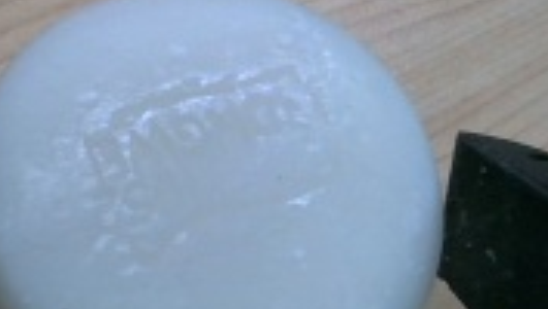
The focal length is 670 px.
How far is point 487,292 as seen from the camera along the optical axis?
9.4 centimetres

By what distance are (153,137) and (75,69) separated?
0.01 m

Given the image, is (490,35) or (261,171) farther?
(490,35)

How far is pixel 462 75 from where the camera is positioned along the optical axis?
151mm

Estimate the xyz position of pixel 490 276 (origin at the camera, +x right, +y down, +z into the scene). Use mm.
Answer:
(26, 15, 93)

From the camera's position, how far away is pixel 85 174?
75 millimetres

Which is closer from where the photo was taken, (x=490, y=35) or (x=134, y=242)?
(x=134, y=242)

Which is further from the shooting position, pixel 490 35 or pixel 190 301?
pixel 490 35

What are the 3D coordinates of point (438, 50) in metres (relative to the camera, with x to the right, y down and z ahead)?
(0.033, -0.022, 0.152)

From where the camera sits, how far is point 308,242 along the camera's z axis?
7.9 centimetres

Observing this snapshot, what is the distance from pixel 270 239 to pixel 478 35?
0.10 meters

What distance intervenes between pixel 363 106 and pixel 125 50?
0.03 metres

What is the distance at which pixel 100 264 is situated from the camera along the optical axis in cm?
7.2

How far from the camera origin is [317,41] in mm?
89

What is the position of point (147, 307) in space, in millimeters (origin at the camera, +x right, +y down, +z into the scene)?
(-14, 17, 72)

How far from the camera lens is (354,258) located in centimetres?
8.0

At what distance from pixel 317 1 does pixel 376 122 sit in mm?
69

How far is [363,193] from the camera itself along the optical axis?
0.08 metres

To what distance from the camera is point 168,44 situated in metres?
0.08
